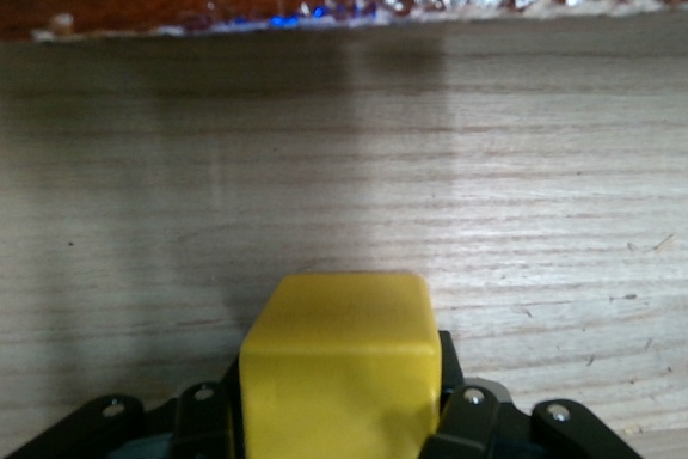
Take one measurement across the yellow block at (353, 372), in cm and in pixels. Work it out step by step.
Actual size ≈ 4.8 cm
Endpoints: (240, 372), (440, 372)
Apparent size = 440 − 240 = 200 px
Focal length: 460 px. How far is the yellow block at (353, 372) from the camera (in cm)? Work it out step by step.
Distance = focal length × actual size ÷ apparent size = 460 × 4.8 ÷ 200 = 11.0 cm
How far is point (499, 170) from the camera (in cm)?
16.0
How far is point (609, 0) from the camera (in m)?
0.070
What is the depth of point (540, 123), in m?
0.159
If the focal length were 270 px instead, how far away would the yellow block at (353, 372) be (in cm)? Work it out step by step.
Distance = focal length × actual size ÷ apparent size = 270 × 4.8 ÷ 200 = 6.5 cm
